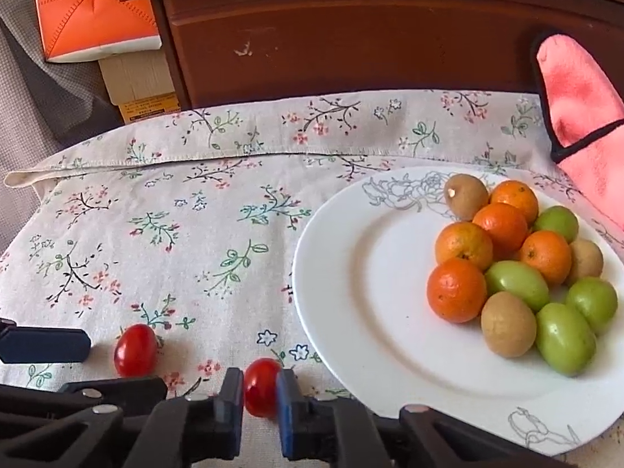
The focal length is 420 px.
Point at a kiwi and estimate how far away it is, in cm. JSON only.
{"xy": [464, 191], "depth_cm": 22.8}
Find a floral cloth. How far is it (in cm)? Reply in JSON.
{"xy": [172, 222], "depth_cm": 28.7}
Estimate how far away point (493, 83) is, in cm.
29.0
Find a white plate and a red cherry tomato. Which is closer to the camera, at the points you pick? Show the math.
White plate: at (363, 260), depth ~ 22.6 cm
Red cherry tomato: at (135, 349), depth ~ 19.8 cm
Depths: 19.8 < 22.6
Answer: red cherry tomato
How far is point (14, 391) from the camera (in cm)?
12.0
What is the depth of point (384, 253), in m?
0.230
